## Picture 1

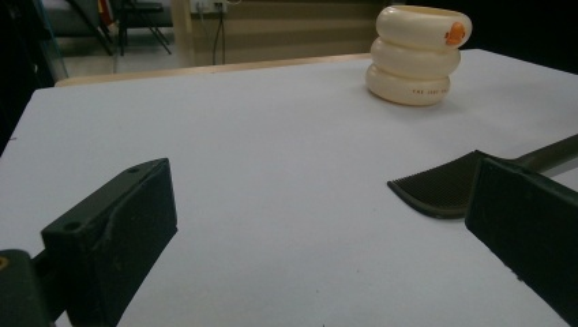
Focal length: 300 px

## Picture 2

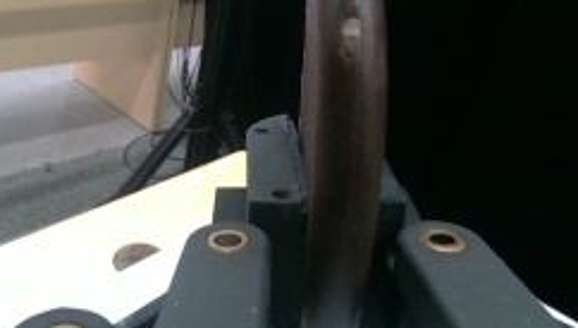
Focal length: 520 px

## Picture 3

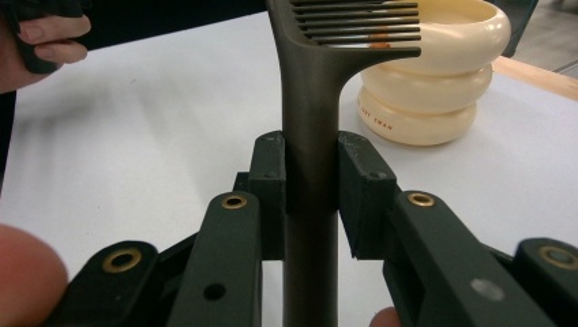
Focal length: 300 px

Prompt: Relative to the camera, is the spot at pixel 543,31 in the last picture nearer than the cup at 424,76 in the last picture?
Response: no

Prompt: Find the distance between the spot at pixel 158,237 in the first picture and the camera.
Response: 0.080 meters

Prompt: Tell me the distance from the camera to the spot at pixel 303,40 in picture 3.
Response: 0.088 meters

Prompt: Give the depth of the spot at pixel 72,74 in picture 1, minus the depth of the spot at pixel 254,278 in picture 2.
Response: 2.311 meters

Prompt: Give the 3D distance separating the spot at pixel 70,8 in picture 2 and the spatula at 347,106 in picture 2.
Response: 1.630 meters

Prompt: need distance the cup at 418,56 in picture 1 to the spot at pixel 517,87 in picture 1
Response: 0.239 meters

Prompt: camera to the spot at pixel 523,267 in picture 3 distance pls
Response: 0.059 meters

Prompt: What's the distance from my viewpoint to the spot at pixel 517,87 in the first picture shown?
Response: 0.444 meters

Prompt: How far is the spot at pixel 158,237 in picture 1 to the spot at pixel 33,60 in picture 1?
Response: 1.440 meters

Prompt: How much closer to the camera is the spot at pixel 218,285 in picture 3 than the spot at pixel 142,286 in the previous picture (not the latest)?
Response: 0.363 meters

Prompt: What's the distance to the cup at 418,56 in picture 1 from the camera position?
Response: 0.320 meters

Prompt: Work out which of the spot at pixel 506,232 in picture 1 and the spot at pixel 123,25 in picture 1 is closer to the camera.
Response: the spot at pixel 506,232 in picture 1

